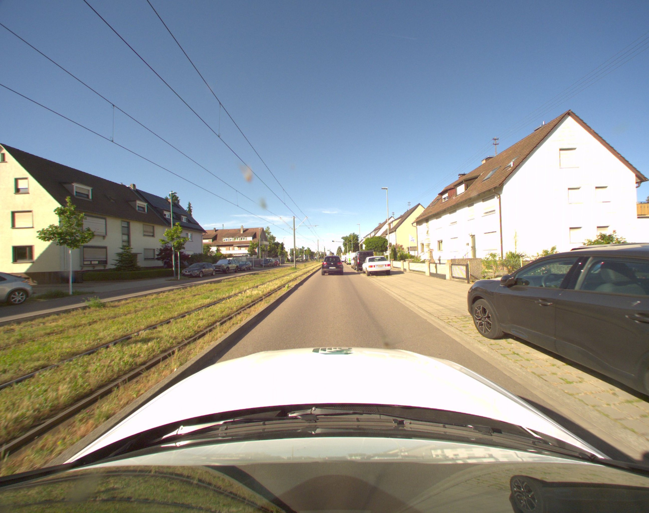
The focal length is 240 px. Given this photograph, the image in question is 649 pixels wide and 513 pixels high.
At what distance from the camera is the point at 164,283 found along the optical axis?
18.3m

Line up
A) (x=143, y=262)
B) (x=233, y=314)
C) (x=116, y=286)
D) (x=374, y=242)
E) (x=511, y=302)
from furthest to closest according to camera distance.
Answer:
1. (x=374, y=242)
2. (x=143, y=262)
3. (x=116, y=286)
4. (x=233, y=314)
5. (x=511, y=302)

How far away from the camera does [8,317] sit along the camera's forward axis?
24.0 feet

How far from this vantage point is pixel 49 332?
18.2ft

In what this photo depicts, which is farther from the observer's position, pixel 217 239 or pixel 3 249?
pixel 217 239

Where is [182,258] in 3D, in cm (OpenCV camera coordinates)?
(-1737, 35, 2889)

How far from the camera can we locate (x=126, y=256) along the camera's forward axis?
75.2 feet

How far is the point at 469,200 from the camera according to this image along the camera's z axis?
21215 millimetres

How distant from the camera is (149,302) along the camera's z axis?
356 inches

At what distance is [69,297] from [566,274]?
59.3 ft

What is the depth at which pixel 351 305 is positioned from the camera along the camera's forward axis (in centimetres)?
739

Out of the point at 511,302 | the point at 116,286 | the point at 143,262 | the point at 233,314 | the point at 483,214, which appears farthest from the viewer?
the point at 143,262

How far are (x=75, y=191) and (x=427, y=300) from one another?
31.5 meters

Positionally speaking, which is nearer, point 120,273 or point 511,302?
point 511,302

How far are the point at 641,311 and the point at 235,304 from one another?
27.7ft

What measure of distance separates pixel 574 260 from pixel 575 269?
0.35 ft

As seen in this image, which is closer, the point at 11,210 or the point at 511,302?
the point at 511,302

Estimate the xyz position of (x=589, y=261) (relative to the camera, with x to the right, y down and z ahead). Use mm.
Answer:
(2836, 69, 2644)

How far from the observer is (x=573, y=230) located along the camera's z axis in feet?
55.2

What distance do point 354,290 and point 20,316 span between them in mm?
11120

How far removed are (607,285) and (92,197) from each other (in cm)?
3520

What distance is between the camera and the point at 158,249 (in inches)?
1249

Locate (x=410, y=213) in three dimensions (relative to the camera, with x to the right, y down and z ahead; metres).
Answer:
(15.35, -7.74, 45.63)
